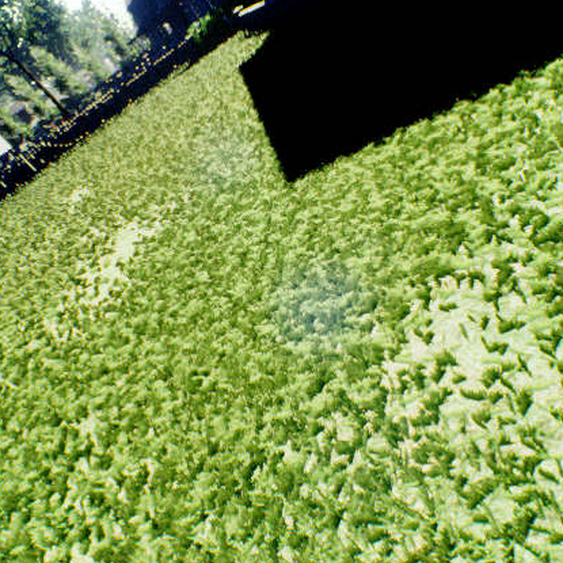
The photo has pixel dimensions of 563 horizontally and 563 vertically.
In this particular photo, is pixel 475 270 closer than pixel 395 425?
No

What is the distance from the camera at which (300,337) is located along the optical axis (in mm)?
3050

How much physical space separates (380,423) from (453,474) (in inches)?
16.2

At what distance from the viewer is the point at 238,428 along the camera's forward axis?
2773mm

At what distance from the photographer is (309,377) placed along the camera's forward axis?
9.05 feet

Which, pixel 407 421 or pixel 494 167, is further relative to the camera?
pixel 494 167

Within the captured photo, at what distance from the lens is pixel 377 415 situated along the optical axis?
2.34 meters

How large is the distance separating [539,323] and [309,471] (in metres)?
1.35

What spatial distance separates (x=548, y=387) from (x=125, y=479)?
8.36 feet

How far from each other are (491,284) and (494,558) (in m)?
1.35

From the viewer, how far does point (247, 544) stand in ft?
7.41

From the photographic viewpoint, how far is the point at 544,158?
295 centimetres

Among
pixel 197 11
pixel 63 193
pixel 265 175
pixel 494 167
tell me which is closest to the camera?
pixel 494 167

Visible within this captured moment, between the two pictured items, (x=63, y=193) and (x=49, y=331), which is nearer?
(x=49, y=331)

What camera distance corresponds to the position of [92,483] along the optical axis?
122 inches

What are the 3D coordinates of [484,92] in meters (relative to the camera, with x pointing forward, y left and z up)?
(3.93, -1.90, 1.77)

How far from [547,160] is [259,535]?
2.83 meters

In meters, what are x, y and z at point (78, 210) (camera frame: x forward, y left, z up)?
(9.51, 4.62, 1.62)

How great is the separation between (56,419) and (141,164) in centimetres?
694

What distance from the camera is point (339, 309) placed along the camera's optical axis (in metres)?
2.96

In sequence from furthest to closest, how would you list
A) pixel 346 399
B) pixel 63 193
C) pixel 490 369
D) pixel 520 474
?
pixel 63 193 > pixel 346 399 > pixel 490 369 > pixel 520 474

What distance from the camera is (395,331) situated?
2.65 m

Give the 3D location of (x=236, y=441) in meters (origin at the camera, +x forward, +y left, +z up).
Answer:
(2.70, 0.27, -0.92)
